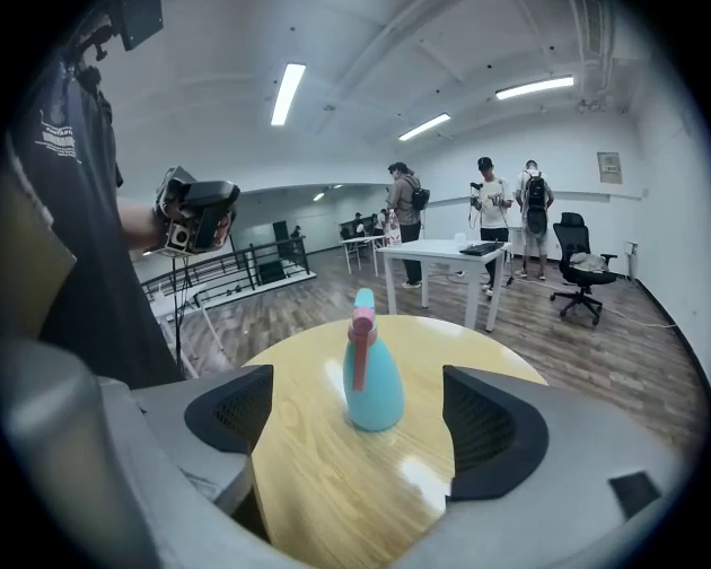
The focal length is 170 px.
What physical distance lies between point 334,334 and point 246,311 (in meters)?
3.045

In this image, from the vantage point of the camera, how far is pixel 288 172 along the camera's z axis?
136.28 inches

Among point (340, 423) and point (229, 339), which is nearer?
point (340, 423)

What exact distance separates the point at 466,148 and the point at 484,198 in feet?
10.790

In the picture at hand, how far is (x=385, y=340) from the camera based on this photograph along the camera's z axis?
16.63 inches

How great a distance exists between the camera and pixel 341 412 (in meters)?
0.249

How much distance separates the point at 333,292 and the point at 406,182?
2146mm

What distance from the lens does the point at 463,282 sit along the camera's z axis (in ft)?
8.398

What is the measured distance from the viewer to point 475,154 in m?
3.221

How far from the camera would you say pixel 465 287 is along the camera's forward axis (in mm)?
2381

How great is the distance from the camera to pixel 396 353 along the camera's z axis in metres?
0.370

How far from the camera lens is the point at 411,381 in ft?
0.954

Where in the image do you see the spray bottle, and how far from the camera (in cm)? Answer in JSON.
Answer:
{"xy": [372, 384], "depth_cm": 18.7}

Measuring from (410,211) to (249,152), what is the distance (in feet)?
12.152

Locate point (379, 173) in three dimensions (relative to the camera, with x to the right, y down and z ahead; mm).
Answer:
(755, -3452, 4723)

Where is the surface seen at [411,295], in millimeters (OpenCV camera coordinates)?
(827, 160, 2457)

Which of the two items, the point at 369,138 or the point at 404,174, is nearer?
the point at 404,174

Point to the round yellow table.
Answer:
[334,492]

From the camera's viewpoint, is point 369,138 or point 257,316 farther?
point 369,138
